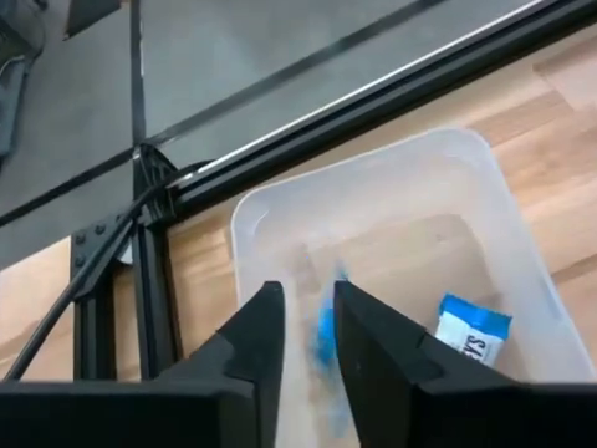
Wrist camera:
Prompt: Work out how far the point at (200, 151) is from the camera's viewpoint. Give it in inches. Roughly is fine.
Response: Its depth is about 62 inches.

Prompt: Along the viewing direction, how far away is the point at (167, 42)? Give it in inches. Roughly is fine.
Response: Roughly 79 inches.

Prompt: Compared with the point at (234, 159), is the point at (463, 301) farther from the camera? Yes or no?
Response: No

